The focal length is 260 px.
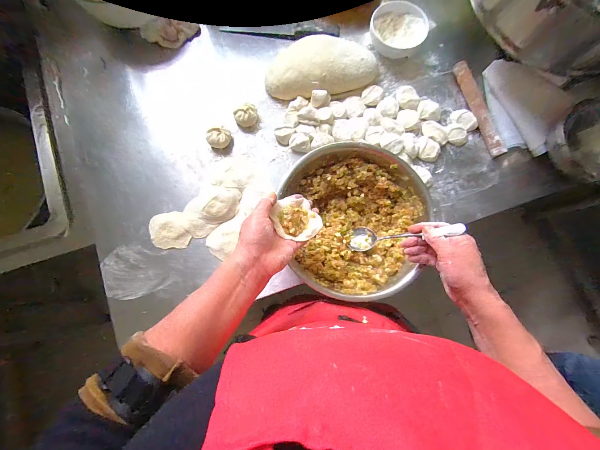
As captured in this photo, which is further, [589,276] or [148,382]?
[589,276]

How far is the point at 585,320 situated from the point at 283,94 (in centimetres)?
167.9

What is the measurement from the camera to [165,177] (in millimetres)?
510

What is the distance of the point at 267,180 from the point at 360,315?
29.8 centimetres

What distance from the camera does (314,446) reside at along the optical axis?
0.310ft

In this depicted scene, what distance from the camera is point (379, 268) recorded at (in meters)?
0.436

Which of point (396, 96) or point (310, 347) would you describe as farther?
point (396, 96)

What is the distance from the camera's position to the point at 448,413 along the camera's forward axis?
121 mm

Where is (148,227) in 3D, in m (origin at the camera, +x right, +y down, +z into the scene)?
(-0.281, 0.005, 0.485)

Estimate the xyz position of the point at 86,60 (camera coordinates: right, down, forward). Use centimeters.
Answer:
(-44.3, -34.1, 54.2)

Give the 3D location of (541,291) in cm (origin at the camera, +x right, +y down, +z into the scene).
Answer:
(127.0, 34.9, 137.5)

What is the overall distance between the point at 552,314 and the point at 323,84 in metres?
1.678

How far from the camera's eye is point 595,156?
0.516m

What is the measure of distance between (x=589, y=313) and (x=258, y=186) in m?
1.613

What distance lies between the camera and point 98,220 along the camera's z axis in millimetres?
492

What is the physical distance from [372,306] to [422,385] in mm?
404

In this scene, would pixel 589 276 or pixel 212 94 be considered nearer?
pixel 212 94

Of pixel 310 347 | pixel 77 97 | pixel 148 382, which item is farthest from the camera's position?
pixel 77 97

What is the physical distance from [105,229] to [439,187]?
0.652 m

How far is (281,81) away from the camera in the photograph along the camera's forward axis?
52.0cm

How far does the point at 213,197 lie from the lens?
1.601 ft

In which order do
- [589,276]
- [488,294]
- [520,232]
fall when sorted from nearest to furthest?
[488,294] < [589,276] < [520,232]

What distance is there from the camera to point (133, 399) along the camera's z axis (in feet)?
0.743
